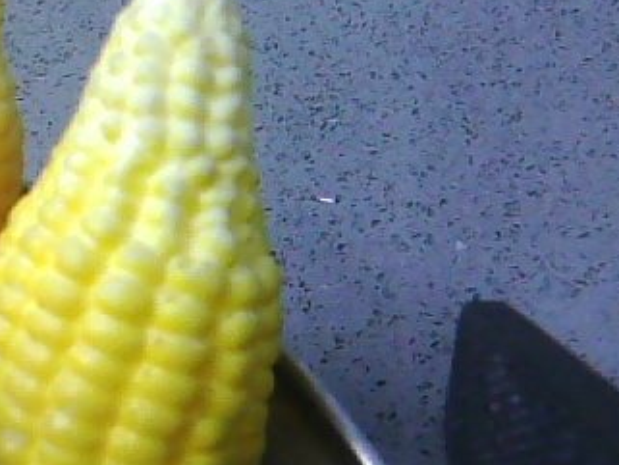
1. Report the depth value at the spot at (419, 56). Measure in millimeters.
356 millimeters
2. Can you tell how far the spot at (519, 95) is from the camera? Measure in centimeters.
34.3 centimeters
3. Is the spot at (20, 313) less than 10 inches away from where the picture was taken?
yes
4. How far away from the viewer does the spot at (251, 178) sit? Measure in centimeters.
11.2 centimeters
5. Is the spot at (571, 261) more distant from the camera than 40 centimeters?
no
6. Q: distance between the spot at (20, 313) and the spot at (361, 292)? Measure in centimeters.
20.0 centimeters
